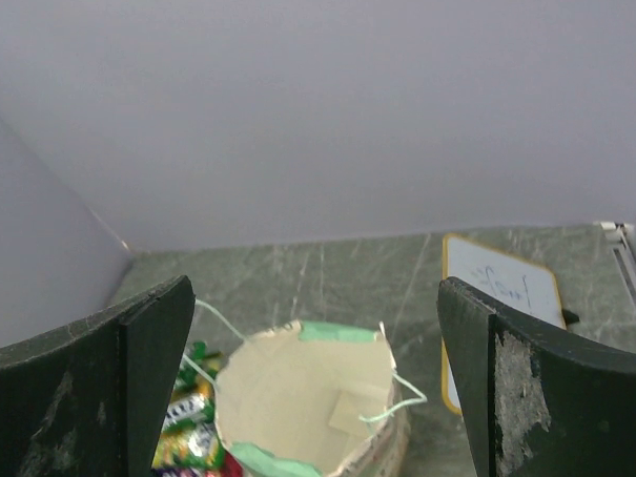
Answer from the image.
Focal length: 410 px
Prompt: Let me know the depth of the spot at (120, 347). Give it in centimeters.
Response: 10.5

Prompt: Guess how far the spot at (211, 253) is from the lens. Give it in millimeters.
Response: 1049

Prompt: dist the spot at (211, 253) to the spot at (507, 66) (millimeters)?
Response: 768

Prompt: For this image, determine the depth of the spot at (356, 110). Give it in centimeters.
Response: 70.3

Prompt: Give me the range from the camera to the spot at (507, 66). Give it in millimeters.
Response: 597

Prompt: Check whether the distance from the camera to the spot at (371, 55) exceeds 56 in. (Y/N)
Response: N

